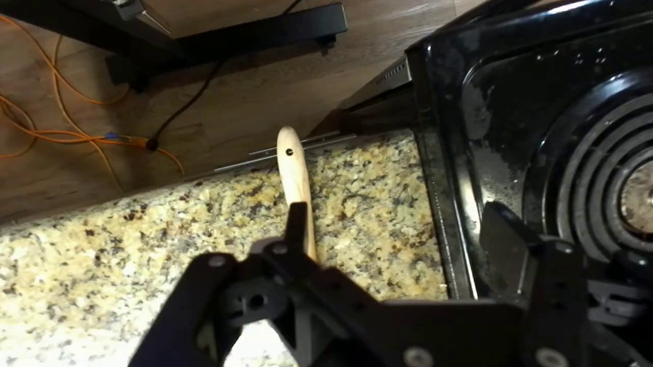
The estimated depth of the counter @ x=367, y=214 from the camera is 0.35 metres.
Between point x=498, y=260 and the spoon @ x=293, y=171, the distance is 0.20 metres.
The spoon @ x=293, y=171 has a depth from the camera of 0.31 metres.
